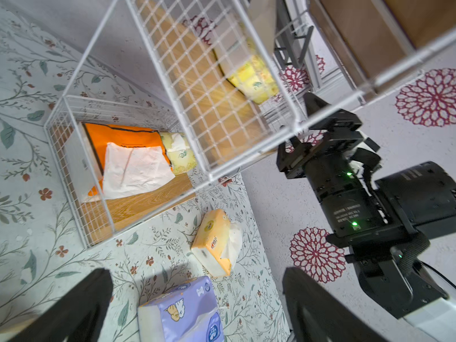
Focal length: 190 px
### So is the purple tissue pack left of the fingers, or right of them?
left

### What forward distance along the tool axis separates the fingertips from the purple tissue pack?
10.2 centimetres

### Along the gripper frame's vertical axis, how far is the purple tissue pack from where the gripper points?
down: 22.9 centimetres

